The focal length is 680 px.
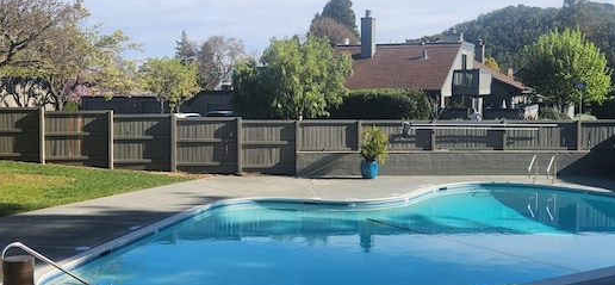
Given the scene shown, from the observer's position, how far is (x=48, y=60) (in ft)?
63.2

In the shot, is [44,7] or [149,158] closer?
[44,7]

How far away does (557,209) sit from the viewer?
59.6 ft

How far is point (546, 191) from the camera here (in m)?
20.4

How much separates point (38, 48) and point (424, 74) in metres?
24.2

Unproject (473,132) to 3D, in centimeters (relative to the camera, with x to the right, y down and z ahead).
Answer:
(567, -33, 2317)

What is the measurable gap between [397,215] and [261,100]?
15.2 meters

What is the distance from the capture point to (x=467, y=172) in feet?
75.2

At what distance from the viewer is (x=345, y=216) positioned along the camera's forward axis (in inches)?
655

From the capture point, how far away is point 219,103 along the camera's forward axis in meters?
41.8

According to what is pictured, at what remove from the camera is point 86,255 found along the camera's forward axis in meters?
10.6

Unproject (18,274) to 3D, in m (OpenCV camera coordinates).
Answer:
(-2.44, 1.12, 5.77)

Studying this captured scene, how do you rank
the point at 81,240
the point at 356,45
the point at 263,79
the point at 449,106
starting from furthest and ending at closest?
the point at 356,45
the point at 449,106
the point at 263,79
the point at 81,240

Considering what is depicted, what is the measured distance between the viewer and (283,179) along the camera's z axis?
2161 centimetres

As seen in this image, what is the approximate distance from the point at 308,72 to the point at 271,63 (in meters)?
1.70

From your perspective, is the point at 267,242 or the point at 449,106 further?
the point at 449,106

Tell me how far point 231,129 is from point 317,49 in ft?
32.9

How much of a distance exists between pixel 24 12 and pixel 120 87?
1840cm

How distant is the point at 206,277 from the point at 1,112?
1384cm

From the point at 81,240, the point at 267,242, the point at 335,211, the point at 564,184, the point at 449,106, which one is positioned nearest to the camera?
the point at 81,240

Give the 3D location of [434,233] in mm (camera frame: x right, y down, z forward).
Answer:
(2748, 1961, 14702)

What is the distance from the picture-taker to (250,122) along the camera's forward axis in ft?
73.6

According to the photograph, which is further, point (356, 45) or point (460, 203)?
point (356, 45)
